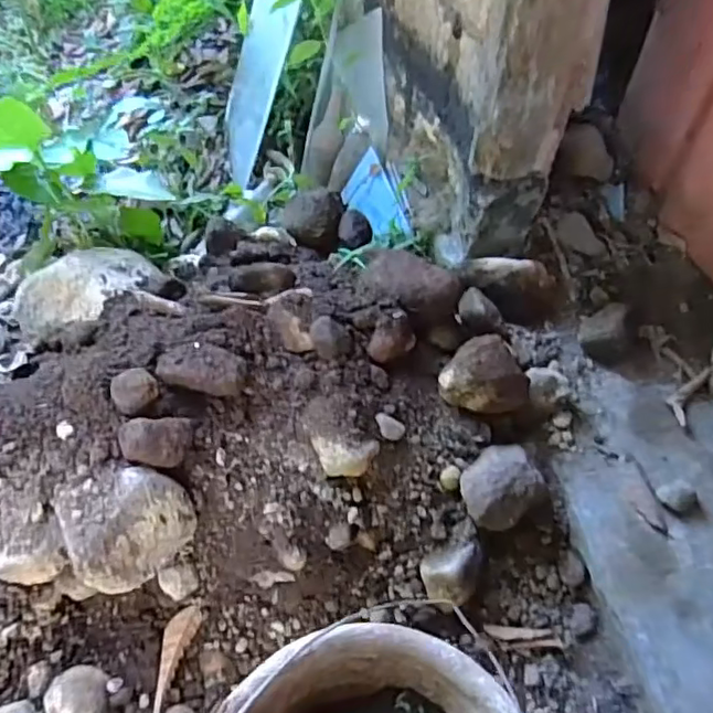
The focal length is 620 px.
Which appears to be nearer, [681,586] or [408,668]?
[408,668]

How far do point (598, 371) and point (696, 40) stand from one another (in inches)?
18.88

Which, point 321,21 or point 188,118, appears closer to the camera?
point 321,21

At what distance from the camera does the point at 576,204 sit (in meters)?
1.065

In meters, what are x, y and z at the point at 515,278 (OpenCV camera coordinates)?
(0.233, -0.114, 0.904)

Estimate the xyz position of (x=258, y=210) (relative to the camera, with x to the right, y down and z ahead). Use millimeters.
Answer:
(-200, -299, 1266)

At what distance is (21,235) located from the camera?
1389 mm

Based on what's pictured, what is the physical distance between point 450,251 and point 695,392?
0.433m

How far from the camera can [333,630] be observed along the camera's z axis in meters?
0.485

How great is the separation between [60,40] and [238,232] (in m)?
1.270

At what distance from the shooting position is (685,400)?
0.848m

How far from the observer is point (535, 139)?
84.6 centimetres

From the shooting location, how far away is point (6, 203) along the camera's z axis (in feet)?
4.734

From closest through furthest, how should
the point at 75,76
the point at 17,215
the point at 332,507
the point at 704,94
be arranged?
the point at 332,507, the point at 704,94, the point at 17,215, the point at 75,76

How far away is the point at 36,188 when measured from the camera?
1.143 m

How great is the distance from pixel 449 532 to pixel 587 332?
367 millimetres

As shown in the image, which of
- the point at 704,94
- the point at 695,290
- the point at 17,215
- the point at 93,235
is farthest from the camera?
the point at 17,215

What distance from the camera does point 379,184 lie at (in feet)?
3.985

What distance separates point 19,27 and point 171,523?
6.288 ft

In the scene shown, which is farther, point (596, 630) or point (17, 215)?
point (17, 215)

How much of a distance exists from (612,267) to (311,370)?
0.572 m

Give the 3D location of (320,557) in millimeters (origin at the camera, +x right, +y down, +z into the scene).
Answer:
(-41, 232, 712)

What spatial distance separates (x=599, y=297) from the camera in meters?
0.943
